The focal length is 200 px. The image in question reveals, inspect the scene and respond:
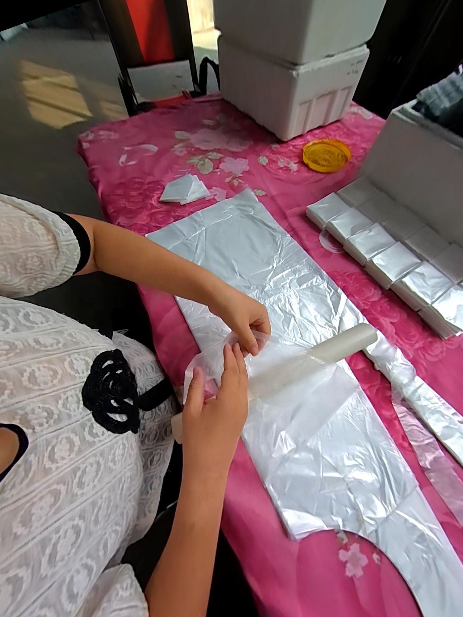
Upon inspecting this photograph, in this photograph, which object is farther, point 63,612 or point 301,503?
point 301,503

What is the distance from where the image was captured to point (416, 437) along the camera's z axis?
30.2 centimetres

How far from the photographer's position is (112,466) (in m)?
0.198

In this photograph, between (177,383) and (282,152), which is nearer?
(177,383)

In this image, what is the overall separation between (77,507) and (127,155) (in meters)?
0.843

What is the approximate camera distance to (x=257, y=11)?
1.410ft

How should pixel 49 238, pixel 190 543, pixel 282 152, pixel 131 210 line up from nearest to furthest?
1. pixel 190 543
2. pixel 49 238
3. pixel 131 210
4. pixel 282 152

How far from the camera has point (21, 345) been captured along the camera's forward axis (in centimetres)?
17.5

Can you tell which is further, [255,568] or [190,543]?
[255,568]

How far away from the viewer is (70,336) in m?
0.222

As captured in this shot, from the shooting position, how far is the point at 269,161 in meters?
0.586

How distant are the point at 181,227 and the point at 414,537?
0.666 m

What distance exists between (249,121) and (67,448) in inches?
35.80

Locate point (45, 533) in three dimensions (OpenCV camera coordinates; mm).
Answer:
(-135, 163, 142)

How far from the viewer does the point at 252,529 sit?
0.265 m

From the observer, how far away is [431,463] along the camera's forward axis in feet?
0.942

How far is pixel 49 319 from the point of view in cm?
21.8

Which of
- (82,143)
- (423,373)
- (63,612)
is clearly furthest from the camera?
(82,143)

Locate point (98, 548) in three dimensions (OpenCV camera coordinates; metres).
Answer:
(-0.117, 0.211, 0.173)

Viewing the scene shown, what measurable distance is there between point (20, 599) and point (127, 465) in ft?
0.321

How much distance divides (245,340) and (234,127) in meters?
0.751

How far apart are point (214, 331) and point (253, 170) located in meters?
0.499

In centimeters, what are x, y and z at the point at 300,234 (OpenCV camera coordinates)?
(16.5, -17.7, 47.1)
